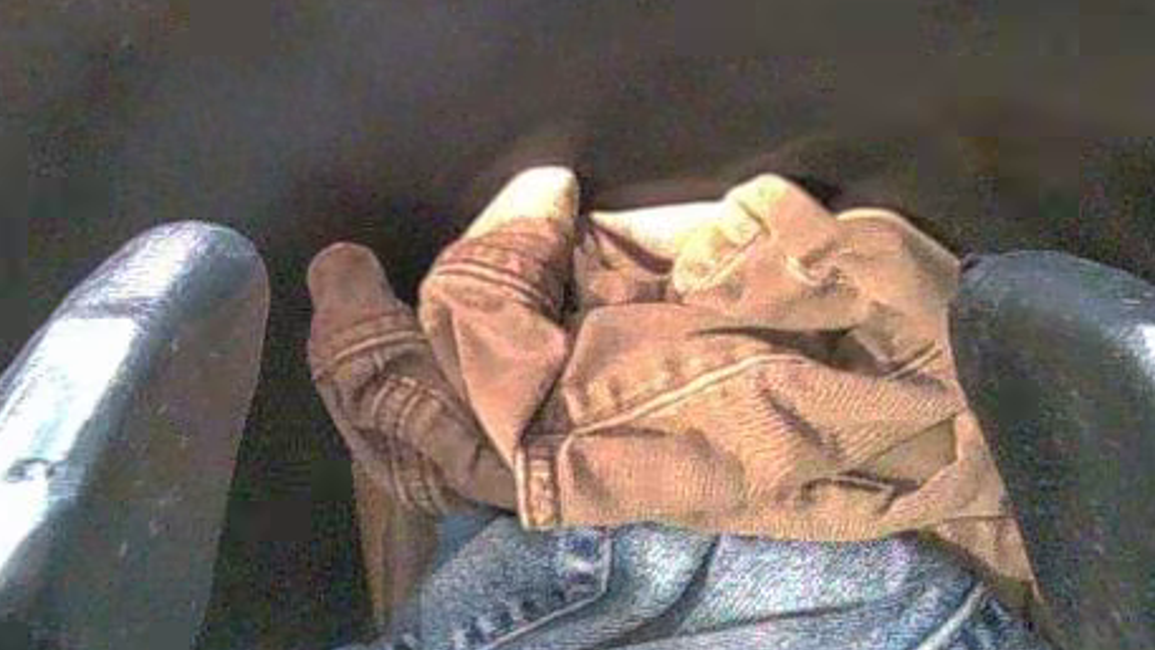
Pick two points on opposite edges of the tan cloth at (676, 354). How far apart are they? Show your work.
True span ~ 8.0 cm
Endpoints: (658, 520), (693, 206)
Apparent span = sqrt((693 - 658)**2 + (520 - 206)**2) = 316 px
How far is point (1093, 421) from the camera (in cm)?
7.8
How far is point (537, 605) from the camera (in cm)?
23.9
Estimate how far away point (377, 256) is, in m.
0.288
